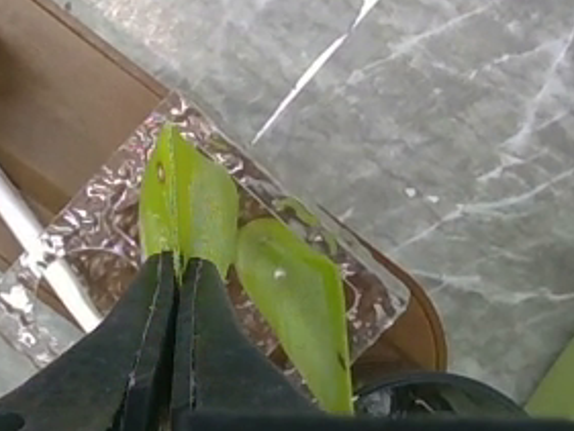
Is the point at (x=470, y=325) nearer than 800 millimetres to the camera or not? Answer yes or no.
Yes.
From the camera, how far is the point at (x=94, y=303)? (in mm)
The z-distance from the camera to the point at (x=94, y=303) is 253 millimetres.
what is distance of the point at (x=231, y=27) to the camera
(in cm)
The point at (x=231, y=27) has a depth from the camera of 35.0 centimetres.
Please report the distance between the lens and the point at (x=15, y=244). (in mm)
Looking through the camera, the point at (x=15, y=244) is about 324 millimetres away.
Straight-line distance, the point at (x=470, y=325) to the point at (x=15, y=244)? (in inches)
As the crow flies, the point at (x=470, y=325) to the point at (x=15, y=244) is 8.1 inches.
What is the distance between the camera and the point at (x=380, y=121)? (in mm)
The depth of the point at (x=380, y=121) is 363 millimetres.
